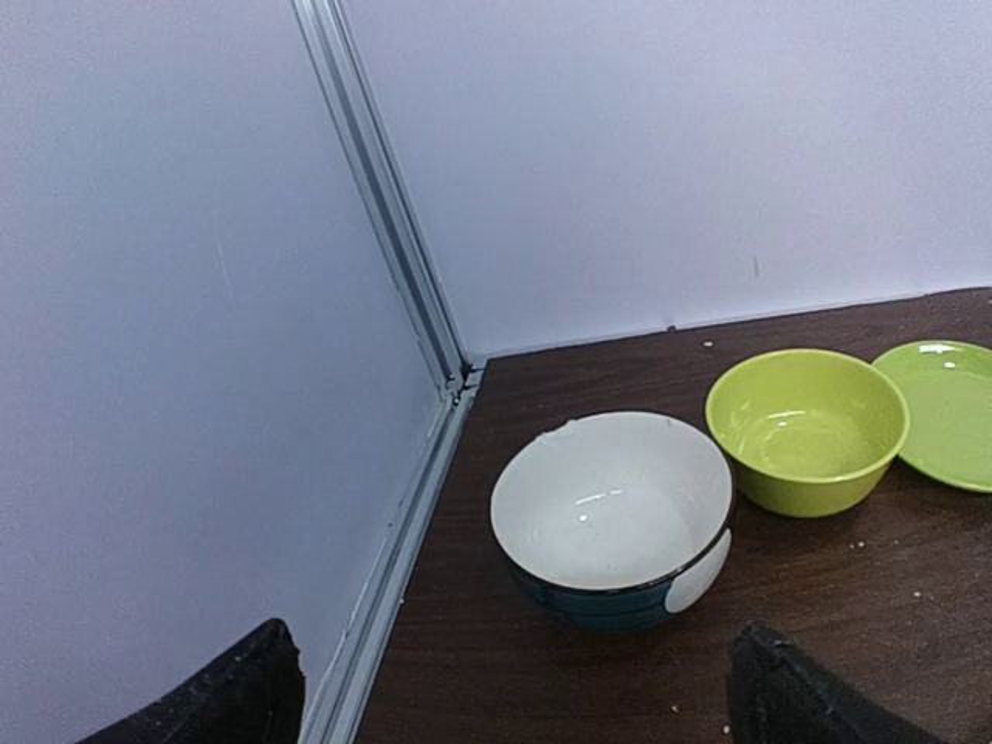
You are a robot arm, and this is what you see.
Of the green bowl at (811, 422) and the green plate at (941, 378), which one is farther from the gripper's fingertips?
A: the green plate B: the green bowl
A
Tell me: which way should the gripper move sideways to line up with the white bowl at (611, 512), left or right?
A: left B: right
B
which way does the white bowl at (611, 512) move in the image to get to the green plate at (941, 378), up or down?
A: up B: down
A
